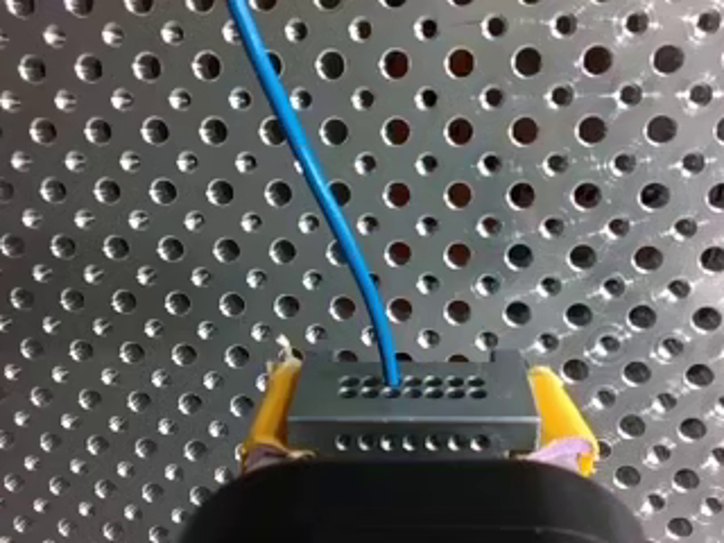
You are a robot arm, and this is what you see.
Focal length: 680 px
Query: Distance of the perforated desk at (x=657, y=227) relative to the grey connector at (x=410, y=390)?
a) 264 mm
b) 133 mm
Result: b
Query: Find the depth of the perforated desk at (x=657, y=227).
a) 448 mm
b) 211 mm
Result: b
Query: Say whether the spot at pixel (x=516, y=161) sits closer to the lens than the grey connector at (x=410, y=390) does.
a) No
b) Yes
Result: a
